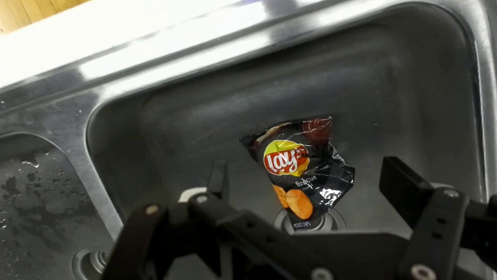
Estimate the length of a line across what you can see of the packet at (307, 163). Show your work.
Physical size ≈ 12.4 cm
Edge pixels: (282, 122), (333, 206)
Size in the image = √((333 - 282)² + (206 - 122)²) = 98 px
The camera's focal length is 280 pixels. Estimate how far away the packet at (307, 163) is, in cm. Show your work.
Depth = focal length × physical size / size in the image = 280 × 12.4 / 98 = 35.4 cm
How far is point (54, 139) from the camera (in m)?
0.282
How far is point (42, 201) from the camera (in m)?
0.467
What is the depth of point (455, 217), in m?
0.092
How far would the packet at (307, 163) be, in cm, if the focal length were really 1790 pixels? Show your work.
Depth = focal length × physical size / size in the image = 1790 × 12.4 / 98 = 226.5 cm
